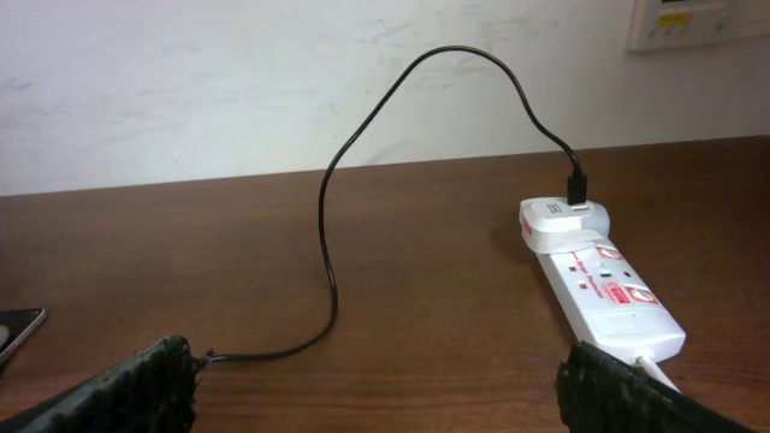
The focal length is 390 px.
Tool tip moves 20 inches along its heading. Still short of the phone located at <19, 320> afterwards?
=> No.
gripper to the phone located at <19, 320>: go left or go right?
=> Left.
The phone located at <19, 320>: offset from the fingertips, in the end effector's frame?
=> Left 13.7 inches, down 6.9 inches, forward 8.7 inches.
